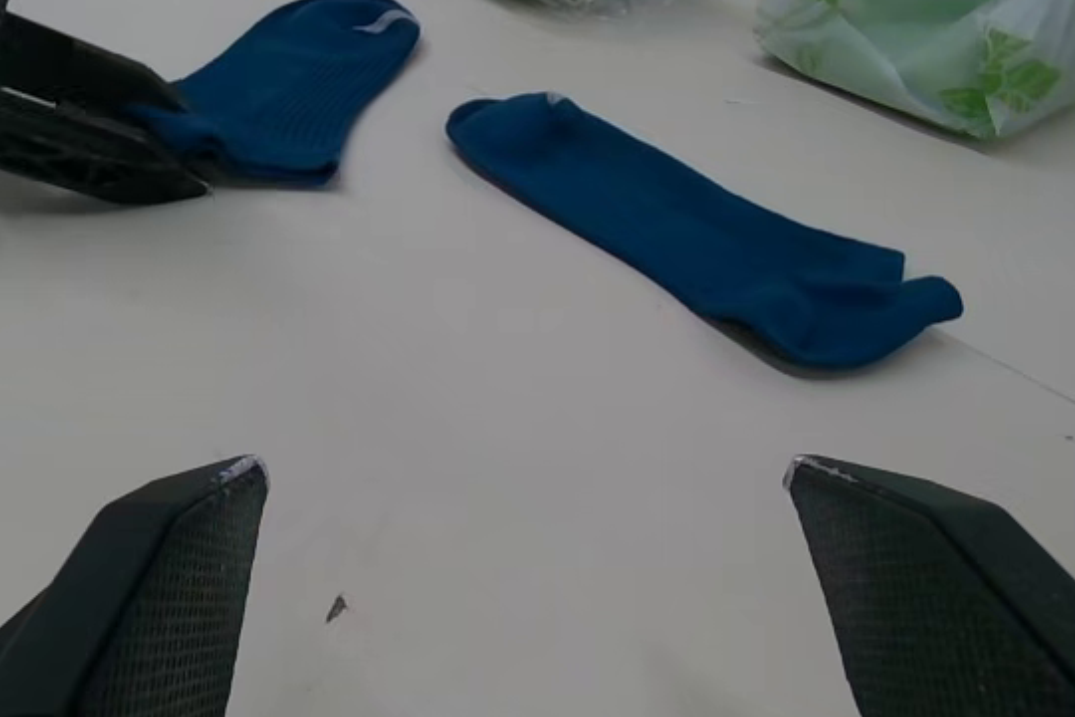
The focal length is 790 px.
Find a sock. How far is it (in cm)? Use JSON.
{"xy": [823, 295], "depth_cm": 28.5}
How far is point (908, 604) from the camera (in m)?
0.077
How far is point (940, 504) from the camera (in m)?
0.075
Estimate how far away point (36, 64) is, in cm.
26.2
